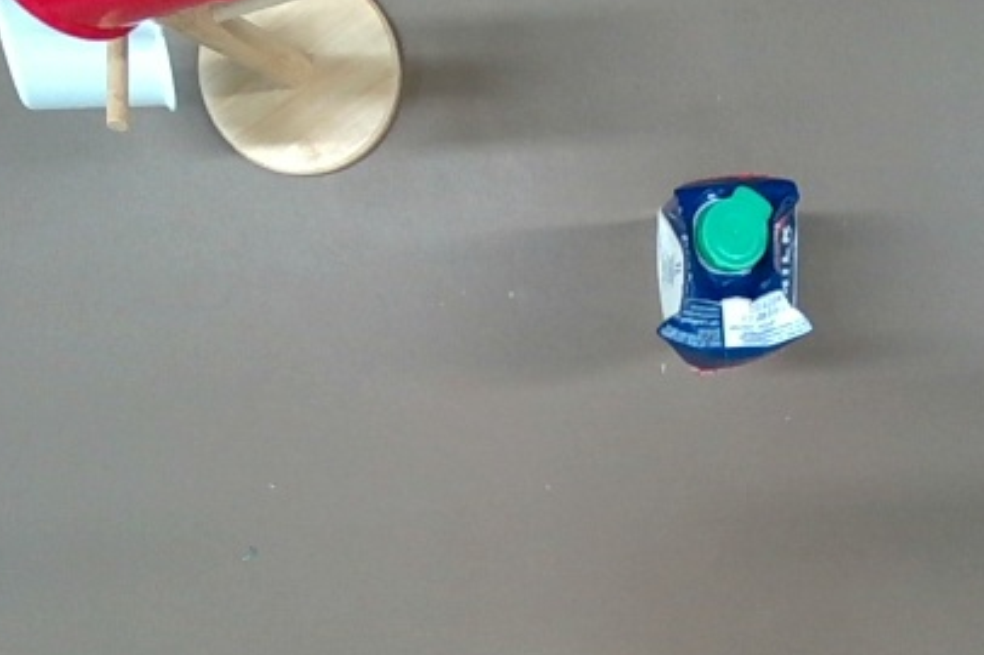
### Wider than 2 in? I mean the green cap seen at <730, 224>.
no

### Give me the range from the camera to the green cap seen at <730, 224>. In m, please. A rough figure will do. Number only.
0.40

